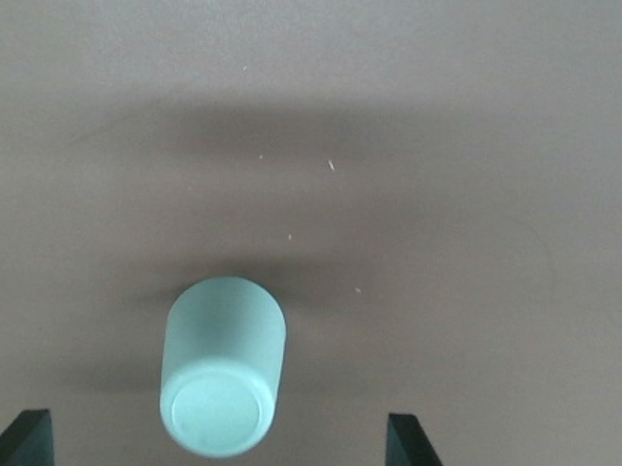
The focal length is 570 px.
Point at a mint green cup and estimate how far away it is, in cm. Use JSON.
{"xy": [223, 368], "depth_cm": 26.7}
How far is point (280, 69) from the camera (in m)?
0.308
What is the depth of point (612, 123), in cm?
31.7
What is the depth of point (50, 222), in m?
0.333
